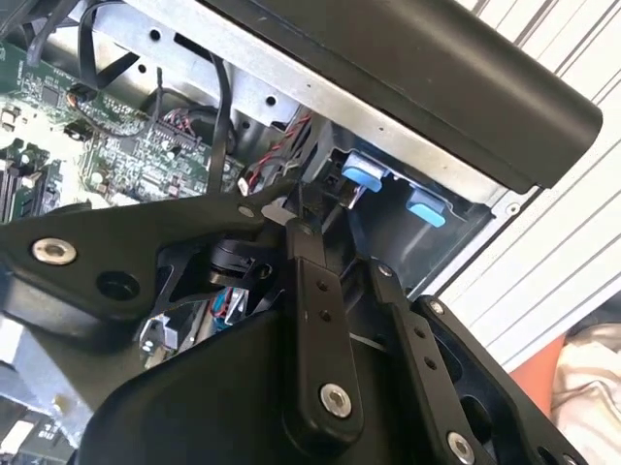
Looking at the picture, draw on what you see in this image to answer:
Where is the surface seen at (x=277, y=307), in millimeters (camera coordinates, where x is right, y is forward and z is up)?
(-8, 95, -19)

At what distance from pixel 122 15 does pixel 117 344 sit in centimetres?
16.7

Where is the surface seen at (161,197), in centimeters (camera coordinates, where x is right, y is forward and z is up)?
(-12.1, 31.1, 2.8)

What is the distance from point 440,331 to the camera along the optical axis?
10.9cm

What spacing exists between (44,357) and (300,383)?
4.2 cm

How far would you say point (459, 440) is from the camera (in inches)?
2.65

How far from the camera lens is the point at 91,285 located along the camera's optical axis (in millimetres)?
64

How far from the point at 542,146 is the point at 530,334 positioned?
1.197 ft

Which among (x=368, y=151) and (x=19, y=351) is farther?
(x=368, y=151)

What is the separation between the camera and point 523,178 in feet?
0.452

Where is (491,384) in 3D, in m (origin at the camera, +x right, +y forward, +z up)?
(0.044, 0.093, -0.037)

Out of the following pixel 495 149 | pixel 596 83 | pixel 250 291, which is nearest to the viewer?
pixel 250 291

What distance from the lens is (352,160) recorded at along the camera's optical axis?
0.151 m

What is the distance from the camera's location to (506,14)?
261 mm

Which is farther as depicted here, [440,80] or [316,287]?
[440,80]

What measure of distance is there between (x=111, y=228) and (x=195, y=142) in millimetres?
220

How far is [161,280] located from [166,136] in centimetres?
22.2

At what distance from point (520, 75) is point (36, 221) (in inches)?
5.49

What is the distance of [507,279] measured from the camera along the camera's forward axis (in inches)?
14.98

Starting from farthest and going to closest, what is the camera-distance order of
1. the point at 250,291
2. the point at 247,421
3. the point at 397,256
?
the point at 397,256
the point at 250,291
the point at 247,421

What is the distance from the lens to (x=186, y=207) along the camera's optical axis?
0.097 metres

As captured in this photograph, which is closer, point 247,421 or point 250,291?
point 247,421

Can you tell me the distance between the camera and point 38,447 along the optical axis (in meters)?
0.331
